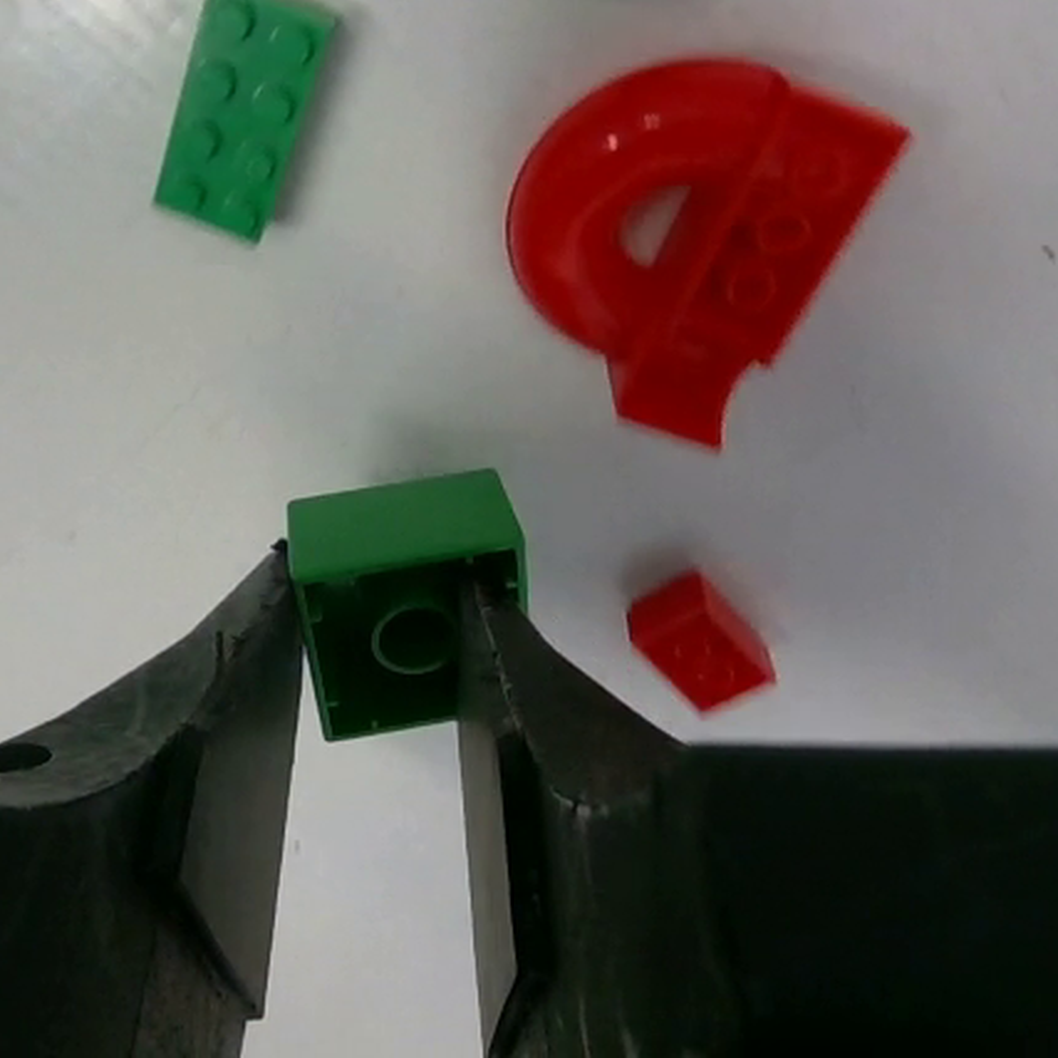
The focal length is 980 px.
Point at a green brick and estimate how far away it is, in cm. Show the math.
Location: (263, 40)
Edges: (184, 85), (301, 124)
Apparent size = √((301 − 184)² + (124 − 85)²) = 123 px
Real size ≈ 1.6 cm
Distance = focal length × real size ÷ apparent size = 980 × 1.6 ÷ 123 = 12.7 cm
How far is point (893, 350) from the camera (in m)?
0.15
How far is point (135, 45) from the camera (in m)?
0.13
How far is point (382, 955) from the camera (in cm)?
25.5
